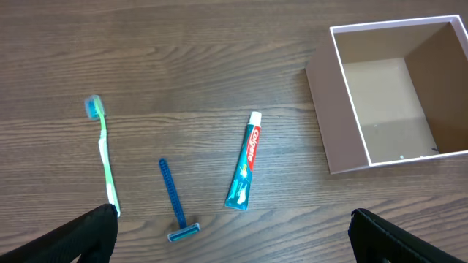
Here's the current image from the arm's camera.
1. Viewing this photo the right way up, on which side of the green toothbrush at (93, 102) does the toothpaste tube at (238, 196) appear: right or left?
Right
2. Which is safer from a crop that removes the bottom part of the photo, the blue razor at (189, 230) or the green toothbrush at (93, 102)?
The green toothbrush
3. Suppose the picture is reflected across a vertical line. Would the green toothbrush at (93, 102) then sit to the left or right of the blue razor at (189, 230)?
Right
